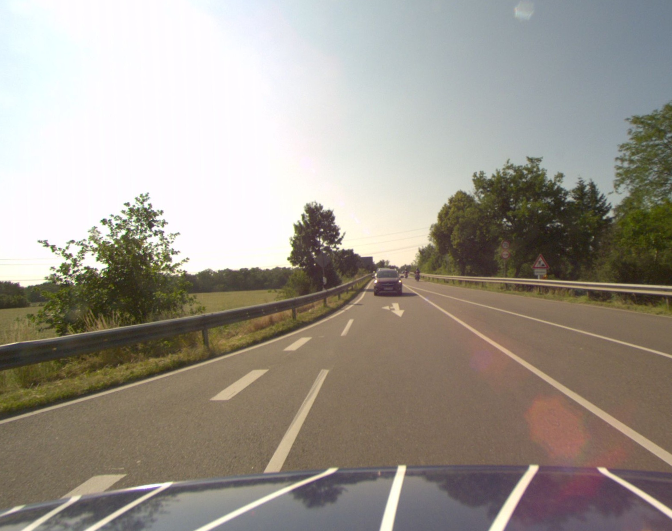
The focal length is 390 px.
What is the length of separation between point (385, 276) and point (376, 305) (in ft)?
22.2

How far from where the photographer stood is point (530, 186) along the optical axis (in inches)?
996

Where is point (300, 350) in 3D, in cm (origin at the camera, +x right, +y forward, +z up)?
(-66, 834, -178)

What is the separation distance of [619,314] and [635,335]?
3.90 meters

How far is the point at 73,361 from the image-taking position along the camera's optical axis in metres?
6.31

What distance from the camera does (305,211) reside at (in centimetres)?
3371

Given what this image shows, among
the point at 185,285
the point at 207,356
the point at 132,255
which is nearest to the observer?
the point at 207,356

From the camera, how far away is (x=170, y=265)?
12.5 metres

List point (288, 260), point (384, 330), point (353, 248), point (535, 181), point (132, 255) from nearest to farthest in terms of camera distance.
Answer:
point (384, 330), point (132, 255), point (535, 181), point (288, 260), point (353, 248)

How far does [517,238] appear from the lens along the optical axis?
2476cm

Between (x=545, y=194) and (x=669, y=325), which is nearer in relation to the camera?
(x=669, y=325)

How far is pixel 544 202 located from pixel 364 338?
75.4 feet

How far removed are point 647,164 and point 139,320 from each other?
38.5m

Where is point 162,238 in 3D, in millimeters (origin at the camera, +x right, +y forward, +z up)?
(-4764, 12137, 762)

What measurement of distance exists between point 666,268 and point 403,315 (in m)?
20.2

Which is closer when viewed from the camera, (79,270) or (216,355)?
(216,355)

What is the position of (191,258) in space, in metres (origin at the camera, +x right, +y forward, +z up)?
(-4.32, 13.15, 0.20)

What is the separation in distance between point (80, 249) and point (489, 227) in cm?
2390

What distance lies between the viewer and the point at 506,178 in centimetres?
2670

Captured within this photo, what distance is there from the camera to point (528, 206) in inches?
930

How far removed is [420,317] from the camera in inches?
488

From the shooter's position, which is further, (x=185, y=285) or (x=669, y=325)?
(x=185, y=285)

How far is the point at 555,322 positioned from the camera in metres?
10.1
